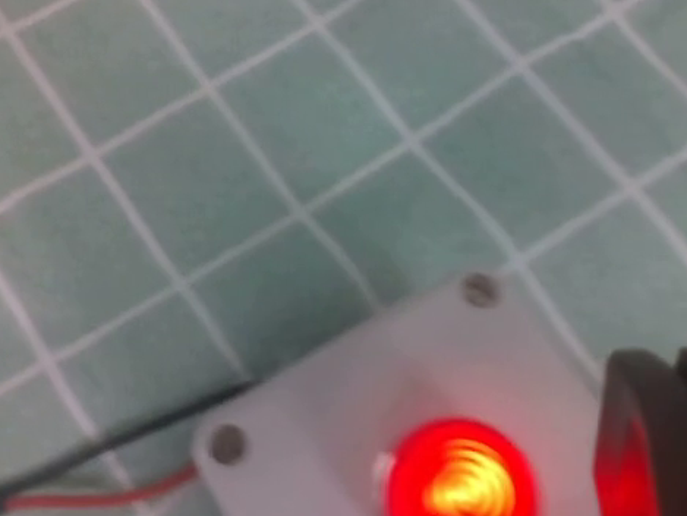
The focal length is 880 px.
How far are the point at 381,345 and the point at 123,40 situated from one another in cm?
14.6

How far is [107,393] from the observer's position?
233 mm

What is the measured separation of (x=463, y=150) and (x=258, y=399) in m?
0.118

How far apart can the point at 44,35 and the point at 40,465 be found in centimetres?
12.8

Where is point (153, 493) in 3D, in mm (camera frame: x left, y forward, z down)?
(48, 224, 60)

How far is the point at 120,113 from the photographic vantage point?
261 millimetres

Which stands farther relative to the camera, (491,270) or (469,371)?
(491,270)

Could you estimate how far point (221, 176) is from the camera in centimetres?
25.5

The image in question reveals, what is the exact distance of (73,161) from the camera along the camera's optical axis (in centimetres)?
25.5

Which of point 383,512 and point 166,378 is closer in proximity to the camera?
point 383,512

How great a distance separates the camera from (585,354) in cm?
23.9

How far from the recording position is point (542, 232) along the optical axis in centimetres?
25.1

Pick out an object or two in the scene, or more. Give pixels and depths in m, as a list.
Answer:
- glowing button (462, 494): 0.153 m

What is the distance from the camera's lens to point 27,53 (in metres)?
0.266

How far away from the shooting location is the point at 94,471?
0.226 m

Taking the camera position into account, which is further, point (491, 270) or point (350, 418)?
point (491, 270)

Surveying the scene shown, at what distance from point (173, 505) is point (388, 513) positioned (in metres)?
0.087

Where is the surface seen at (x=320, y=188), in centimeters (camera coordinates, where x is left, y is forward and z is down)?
(0.7, 25.5, -2.0)
